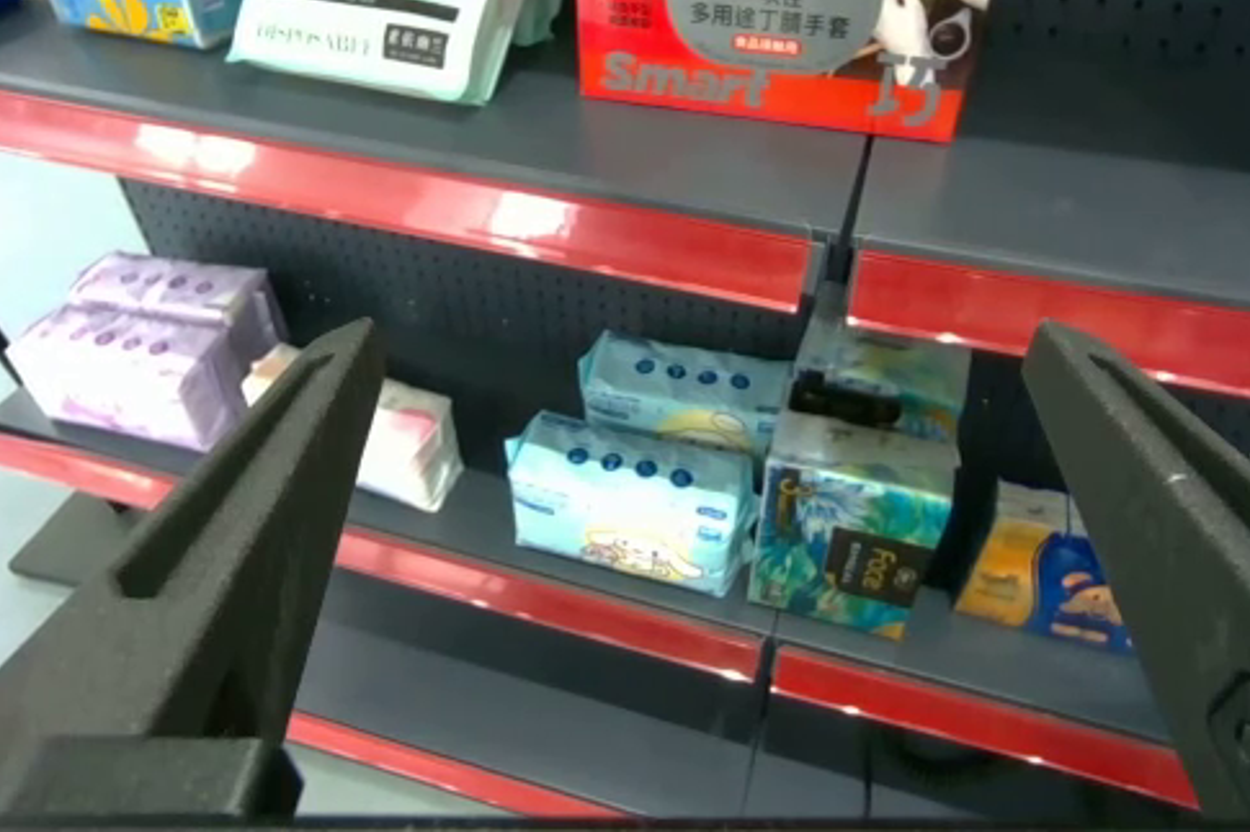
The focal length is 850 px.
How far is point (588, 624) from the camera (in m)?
0.741
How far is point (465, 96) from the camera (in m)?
0.513
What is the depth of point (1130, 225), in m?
0.448
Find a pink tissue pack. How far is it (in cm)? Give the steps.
Position in the image: (127, 372)
Edge pixels: (119, 430), (135, 315)
Apparent size = √((135 - 119)² + (430 - 315)²) = 116 px
Actual size ≈ 11.1 cm
Depth = focal length × actual size / apparent size = 850 × 11.1 / 116 = 81.3 cm
